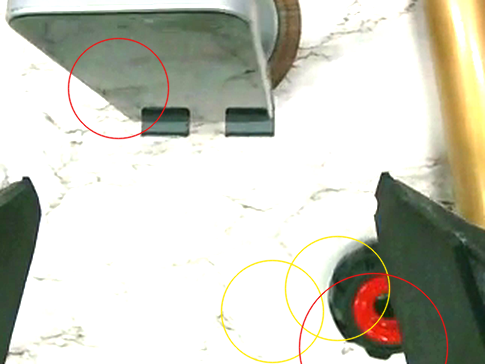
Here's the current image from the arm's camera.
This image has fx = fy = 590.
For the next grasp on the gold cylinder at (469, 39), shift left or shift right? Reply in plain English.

Pretty sure it's right.

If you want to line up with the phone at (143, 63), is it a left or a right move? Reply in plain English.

Left, as far as I can tell.

